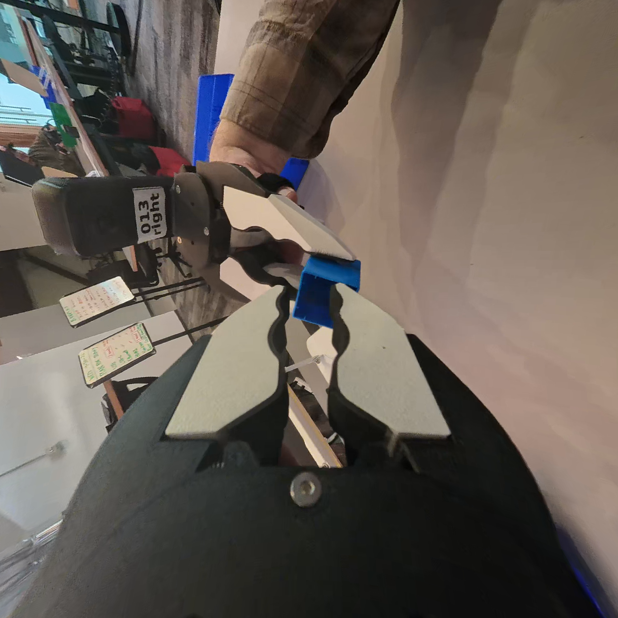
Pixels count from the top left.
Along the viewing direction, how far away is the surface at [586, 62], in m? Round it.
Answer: 0.21 metres.
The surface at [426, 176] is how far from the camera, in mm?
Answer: 317 millimetres.
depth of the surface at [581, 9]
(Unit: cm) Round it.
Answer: 20 centimetres.
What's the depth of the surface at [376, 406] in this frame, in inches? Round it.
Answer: 3 inches.
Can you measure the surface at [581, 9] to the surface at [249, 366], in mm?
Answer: 357 millimetres.
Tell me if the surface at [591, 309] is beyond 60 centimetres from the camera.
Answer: No.
